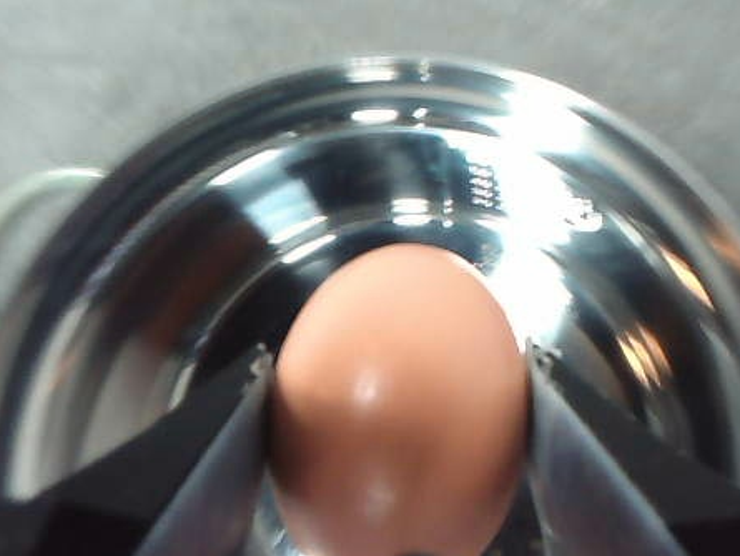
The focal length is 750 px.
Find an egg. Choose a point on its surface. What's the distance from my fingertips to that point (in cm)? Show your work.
Where the fingertips would meet: at (406, 365), depth: about 13.4 cm
Egg: at (399, 405), depth: about 10.7 cm
Ahead = object depth - fingertip depth = 10.7 - 13.4 = -2.7 cm
Right of the fingertips: about -0.1 cm
Down from the fingertips: about 0.0 cm
Distance = sqrt(ahead^2 + right^2 + down^2) = sqrt((-2.7)^2 + (-0.1)^2 + 0.0^2) = 2.7 cm
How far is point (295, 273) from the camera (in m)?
0.282
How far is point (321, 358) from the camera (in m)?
0.113
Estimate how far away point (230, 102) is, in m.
0.245
